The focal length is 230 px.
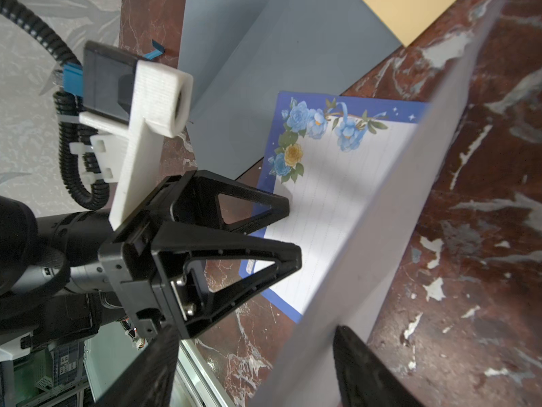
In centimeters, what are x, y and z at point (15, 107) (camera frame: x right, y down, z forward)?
(-50.8, -17.8, 41.6)

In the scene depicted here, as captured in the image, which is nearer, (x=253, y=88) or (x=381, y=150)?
(x=381, y=150)

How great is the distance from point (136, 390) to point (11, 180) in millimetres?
653

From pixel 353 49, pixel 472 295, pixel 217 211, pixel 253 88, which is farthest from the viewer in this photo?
pixel 253 88

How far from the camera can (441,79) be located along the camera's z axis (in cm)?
13.3

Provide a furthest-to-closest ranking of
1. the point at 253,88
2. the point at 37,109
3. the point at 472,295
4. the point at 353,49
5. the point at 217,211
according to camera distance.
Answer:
the point at 37,109, the point at 253,88, the point at 217,211, the point at 353,49, the point at 472,295

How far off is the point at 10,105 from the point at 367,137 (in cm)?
64.4

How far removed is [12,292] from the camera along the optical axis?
0.420 ft

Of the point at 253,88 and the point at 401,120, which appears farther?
the point at 253,88

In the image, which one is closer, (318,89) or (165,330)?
(165,330)

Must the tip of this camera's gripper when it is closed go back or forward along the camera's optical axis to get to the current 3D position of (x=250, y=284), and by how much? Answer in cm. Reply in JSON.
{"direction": "forward", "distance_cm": 4.0}

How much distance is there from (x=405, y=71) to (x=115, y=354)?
27.81 inches

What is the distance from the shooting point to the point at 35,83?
16.70 inches

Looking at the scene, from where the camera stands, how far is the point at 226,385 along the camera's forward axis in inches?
10.08

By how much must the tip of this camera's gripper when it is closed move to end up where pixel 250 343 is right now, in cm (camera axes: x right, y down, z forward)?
(-1.6, 8.2, 13.6)

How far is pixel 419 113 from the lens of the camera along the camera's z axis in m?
0.139

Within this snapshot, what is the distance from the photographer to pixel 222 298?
0.135 metres

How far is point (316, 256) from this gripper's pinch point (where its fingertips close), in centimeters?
9.8

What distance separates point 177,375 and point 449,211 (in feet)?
1.253

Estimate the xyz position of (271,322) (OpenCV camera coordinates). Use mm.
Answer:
(0, 103, 212)

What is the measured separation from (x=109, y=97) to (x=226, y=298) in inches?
4.61

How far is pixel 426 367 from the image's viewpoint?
0.141 m

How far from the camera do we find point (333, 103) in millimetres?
169

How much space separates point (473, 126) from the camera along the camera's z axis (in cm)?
12.5

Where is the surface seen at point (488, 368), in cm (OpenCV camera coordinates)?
(11.1, 7.9, 12.5)

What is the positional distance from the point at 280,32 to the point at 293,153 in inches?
3.78

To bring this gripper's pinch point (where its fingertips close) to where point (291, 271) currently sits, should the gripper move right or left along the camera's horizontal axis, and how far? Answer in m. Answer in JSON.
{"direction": "right", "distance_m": 0.018}
